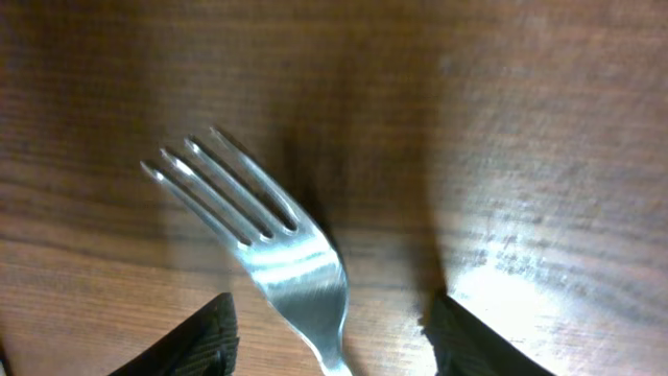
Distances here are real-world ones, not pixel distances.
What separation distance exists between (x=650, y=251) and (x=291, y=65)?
0.10 metres

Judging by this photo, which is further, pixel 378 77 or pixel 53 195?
pixel 53 195

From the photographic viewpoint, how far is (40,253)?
0.361ft

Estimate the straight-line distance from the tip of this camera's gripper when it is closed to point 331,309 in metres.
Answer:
0.005

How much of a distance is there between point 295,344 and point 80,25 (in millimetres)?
107

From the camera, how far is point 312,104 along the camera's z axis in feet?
0.27

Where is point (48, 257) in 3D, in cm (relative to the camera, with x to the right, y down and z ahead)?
(-9.3, 2.3, 11.0)

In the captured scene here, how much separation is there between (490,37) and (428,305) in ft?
0.23

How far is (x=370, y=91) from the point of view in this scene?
0.261 feet

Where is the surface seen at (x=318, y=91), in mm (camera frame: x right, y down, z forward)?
(-3, -23, 81)

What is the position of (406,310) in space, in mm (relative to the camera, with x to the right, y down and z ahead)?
(22, 36, 99)

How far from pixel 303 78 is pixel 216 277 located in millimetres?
65

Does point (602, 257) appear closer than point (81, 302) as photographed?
Yes

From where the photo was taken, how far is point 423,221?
0.09 meters

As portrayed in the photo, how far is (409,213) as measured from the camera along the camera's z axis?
8.9 centimetres

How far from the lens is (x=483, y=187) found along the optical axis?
84mm

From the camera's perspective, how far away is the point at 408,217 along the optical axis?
0.292 ft

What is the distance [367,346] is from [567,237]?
0.211 feet

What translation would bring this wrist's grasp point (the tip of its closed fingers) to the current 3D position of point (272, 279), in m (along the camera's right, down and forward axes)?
(-0.017, -0.008, 0.004)

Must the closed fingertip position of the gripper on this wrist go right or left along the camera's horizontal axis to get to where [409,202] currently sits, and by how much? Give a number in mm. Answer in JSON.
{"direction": "right", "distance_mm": 20}

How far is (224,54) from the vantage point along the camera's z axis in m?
0.08

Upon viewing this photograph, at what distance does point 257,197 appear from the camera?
3.61 inches

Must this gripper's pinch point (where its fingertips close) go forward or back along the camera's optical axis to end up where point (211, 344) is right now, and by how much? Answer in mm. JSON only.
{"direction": "back", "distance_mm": 19}

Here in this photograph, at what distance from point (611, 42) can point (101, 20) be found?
4.54 inches
